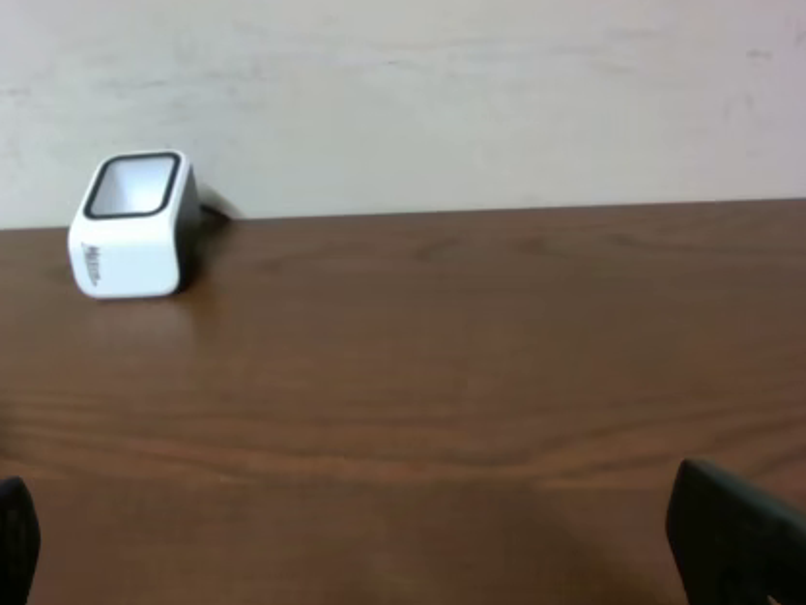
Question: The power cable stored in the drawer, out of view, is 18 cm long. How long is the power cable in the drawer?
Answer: 18 cm

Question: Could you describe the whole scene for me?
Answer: A mostly empty brown surface with wood grain stretches out to a pale, slightly marked wall. A white, rounded device with a dark-framed window on its sloping face sits at the back on the left. Dark gripper fingers poke in at the bottom corners.

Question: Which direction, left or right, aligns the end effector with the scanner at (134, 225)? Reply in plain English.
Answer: From the hand's current position, the scanner at (134, 225) is to the left.

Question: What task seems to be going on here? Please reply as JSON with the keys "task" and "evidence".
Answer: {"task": "unclear; possibly getting ready to work at the table", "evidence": "dark gripper fingers show at the lower edges, but nothing is being held or moved"}

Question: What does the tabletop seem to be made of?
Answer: Wood, or a wood-look laminate

